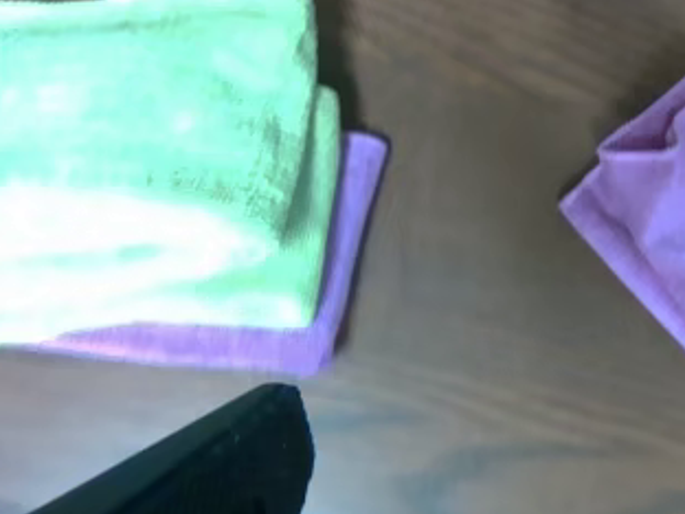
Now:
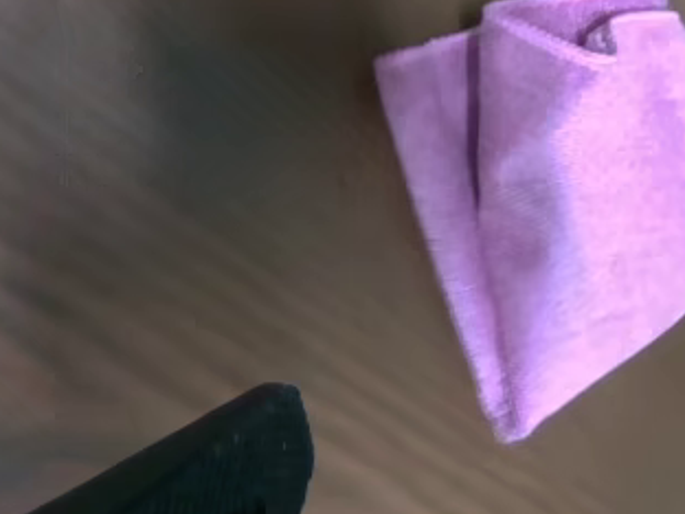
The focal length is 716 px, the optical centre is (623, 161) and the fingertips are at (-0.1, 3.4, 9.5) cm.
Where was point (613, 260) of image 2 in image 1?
out of view
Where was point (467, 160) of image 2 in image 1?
[629, 239]
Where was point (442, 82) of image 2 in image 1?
[599, 198]
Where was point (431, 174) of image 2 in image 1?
[616, 255]
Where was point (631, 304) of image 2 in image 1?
out of view
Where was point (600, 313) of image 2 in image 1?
out of view
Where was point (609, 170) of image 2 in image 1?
out of view
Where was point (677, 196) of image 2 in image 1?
out of view
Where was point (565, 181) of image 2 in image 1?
out of view
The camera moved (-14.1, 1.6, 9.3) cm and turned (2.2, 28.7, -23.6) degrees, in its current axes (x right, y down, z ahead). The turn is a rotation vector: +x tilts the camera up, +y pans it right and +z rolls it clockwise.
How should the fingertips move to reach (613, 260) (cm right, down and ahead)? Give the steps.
In image 1: out of view, so can't triangulate
Estimated depth ≈ 26.8 cm
Right of the camera = (x - centre x) * depth / focal length = (613 - 623) * 26.8 / 716 = -0.4 cm
Down from the camera = (y - centre y) * depth / focal length = (260 - 161) * 26.8 / 716 = 3.7 cm
From the fingertips = (right, down, depth) - fingertips = (-0.4, 3.7, 26.8) - (-0.1, 3.4, 9.5) = (-0.3, 0.3, 17.3) cm
Would the fingertips close on that exact spot? no
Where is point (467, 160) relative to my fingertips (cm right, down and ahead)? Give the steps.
In image 1: (629, 239)
Lens distortion: small
Without the rotation = (629, 239) rotated by (-2.2, -28.7, 23.6) degrees = (204, 194)
Disparity in x = 204 - 467 = -263 px
Pixels from centre = 204 - 623 = -419 px
Depth = (focal length * move right - pixels from centre * move ahead) / disparity = (716 * (-14.1) - (-419) * 9.3) / (-263) = (-10095.6 - (-3896.7)) / (-263) = -6198.9 / (-263) = 23.6 cm
Right of the camera = (x - centre x) * depth / focal length = (467 - 623) * 23.6 / 716 = -5.1 cm
Down from the camera = (y - centre y) * depth / focal length = (160 - 161) * 23.6 / 716 = 0.0 cm
From the fingertips = (right, down, depth) - fingertips = (-5.1, 0.0, 23.6) - (-0.1, 3.4, 9.5) = (-5.0, -3.4, 14.1) cm
Would the fingertips close on that exact spot? no
